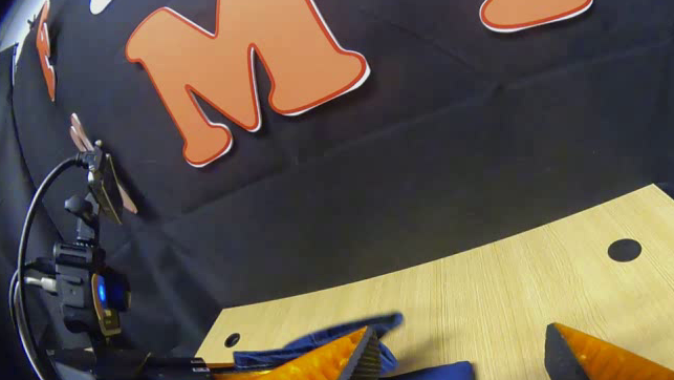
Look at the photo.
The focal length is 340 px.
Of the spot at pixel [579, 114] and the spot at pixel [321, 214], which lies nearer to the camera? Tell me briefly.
That would be the spot at pixel [579, 114].

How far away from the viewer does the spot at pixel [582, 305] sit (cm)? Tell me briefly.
It's about 30.5 cm away.

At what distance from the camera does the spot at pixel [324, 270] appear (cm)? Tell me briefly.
Somewhere near 64.6 cm.

